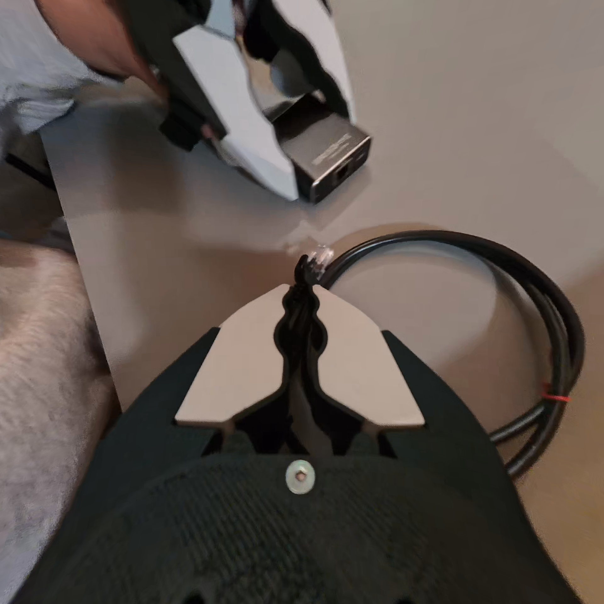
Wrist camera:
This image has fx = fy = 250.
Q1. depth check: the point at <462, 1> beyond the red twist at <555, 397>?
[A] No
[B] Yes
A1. B

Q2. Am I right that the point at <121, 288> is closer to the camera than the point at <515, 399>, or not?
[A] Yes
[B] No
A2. B

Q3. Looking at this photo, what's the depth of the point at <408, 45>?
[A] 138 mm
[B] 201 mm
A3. B

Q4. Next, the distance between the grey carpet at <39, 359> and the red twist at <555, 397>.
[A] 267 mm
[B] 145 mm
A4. A

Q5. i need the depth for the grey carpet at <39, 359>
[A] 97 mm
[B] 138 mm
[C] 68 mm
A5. B

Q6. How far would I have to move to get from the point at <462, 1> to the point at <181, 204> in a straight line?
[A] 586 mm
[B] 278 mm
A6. B

